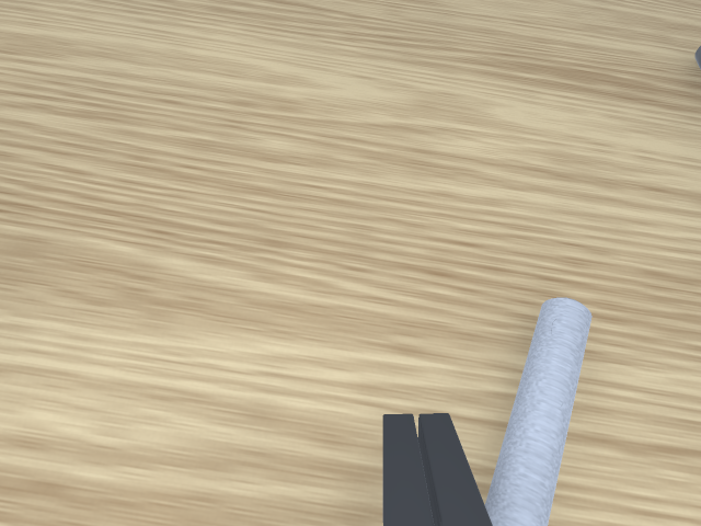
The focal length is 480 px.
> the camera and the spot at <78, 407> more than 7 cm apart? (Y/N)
Y.
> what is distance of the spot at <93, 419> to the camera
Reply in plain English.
Roughly 9.3 cm from the viewpoint.
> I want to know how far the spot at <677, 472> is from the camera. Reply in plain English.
I'd estimate 9.6 cm.
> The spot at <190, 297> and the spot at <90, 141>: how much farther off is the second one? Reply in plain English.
Around 2.3 cm deeper.
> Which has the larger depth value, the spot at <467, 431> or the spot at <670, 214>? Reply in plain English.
The spot at <670, 214> is the farther one.
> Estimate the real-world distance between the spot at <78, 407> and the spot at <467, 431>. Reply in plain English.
Best guess: 7.7 cm.
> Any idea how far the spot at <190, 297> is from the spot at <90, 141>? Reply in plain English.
My estimate is 5.9 cm.
